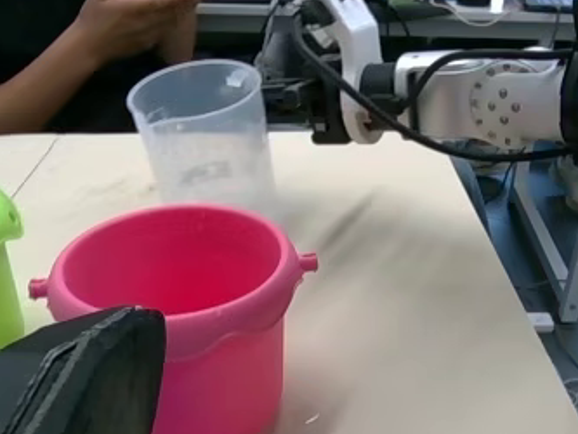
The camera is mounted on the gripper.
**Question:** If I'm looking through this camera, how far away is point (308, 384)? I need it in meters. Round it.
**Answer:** 0.35 m.

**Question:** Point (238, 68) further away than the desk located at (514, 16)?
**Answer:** No.

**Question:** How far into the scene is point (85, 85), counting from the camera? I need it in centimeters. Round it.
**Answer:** 95 cm.

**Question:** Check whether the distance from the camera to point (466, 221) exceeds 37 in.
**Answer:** No.

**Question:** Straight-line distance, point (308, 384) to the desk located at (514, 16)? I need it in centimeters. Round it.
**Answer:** 98 cm.

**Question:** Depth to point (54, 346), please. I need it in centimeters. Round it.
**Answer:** 8 cm.

